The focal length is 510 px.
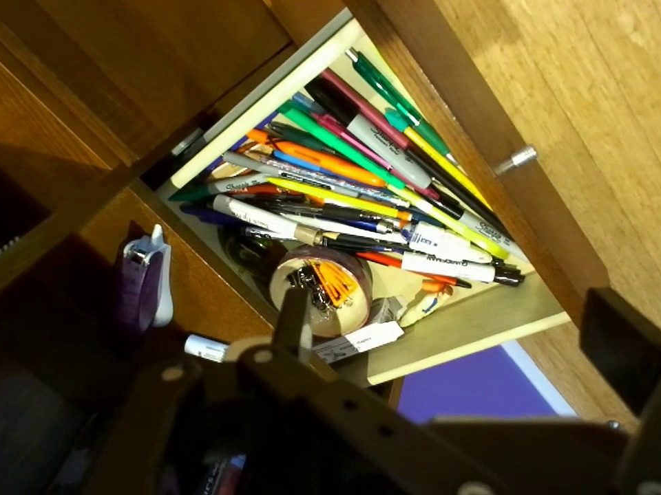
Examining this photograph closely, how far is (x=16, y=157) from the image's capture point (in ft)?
1.396

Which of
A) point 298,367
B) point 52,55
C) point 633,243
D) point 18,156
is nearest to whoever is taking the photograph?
point 298,367

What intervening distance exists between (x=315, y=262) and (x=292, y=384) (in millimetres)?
421

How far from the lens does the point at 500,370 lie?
1.965m

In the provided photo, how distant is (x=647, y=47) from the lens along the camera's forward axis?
1.141m

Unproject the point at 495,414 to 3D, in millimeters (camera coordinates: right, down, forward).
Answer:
(606, 616, 1827)

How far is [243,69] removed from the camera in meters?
0.555

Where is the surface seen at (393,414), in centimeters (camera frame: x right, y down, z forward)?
(1.1, 2.9, 8.8)

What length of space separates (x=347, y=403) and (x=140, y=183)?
373mm

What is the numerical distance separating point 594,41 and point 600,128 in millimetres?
224

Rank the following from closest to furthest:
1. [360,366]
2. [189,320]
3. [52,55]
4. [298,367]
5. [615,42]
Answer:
[298,367] → [52,55] → [189,320] → [360,366] → [615,42]

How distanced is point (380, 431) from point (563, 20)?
134.7 centimetres

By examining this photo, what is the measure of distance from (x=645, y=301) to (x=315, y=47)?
159.0 centimetres

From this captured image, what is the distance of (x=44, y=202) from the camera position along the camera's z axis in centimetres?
45.0

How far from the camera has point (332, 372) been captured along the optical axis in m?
0.557

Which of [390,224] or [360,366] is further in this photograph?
[360,366]

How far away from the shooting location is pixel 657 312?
1585mm

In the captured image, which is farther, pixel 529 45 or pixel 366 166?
pixel 529 45

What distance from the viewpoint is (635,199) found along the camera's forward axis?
1370mm

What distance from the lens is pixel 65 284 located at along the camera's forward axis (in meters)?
0.487

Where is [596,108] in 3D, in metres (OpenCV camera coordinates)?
(0.680, -0.356, 1.264)

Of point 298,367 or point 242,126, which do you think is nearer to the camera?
point 298,367
